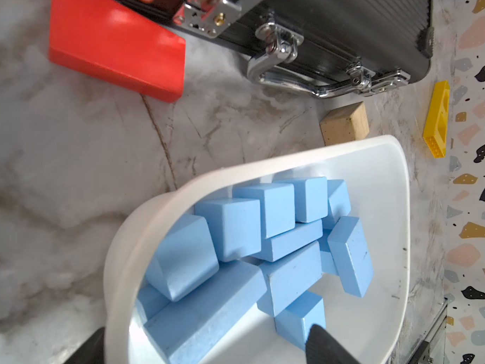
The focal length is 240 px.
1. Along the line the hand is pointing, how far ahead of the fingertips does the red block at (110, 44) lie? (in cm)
6.0 centimetres
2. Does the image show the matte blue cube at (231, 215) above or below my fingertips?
Above
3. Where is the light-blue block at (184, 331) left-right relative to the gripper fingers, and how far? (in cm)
Left: 1.1 centimetres
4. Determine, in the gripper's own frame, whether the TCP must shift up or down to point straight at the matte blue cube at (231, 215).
Up
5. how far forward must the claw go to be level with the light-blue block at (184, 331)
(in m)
0.006 metres
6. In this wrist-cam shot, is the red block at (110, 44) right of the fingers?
No
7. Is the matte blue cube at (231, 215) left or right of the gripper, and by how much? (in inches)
Right: 0.4 inches
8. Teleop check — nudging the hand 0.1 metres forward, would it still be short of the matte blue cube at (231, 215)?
No
